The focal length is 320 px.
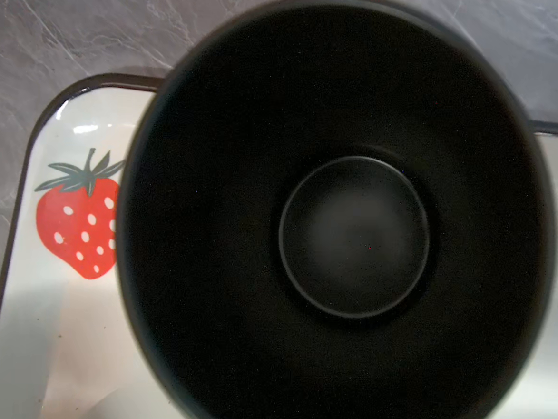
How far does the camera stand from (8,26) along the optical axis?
230 mm

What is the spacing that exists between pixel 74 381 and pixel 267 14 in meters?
0.201

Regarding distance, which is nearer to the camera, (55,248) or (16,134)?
(55,248)

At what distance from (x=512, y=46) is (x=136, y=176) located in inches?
7.04

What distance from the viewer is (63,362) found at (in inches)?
7.54

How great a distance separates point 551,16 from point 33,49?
0.292 meters

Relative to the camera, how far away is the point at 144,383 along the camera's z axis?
0.177 meters

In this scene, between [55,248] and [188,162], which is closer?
[188,162]

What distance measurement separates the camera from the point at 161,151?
2.90 inches

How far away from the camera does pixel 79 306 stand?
0.631ft

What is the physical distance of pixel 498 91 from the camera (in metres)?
0.055

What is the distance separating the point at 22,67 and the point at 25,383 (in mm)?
168

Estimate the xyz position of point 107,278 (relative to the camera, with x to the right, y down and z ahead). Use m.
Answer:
(-0.088, 0.035, 0.189)

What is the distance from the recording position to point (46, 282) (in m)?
0.196

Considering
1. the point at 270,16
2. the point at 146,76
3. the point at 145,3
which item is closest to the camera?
the point at 270,16

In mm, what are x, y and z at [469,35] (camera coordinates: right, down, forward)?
(98, -84, 152)

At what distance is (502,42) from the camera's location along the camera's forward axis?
147 mm

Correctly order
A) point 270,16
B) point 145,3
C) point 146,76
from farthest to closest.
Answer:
1. point 145,3
2. point 146,76
3. point 270,16

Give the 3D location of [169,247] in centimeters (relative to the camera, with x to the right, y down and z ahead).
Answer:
(-2.4, 0.8, 8.0)

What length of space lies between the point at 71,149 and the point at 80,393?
0.121 meters

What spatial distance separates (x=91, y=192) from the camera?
7.75 inches

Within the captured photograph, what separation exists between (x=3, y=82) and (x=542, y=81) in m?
0.305
